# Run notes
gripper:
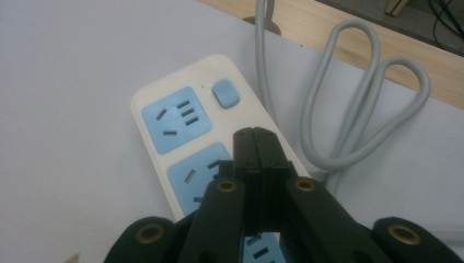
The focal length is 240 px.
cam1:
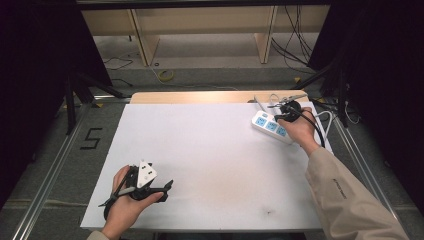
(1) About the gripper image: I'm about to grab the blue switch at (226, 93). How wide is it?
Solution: 0.5 inches
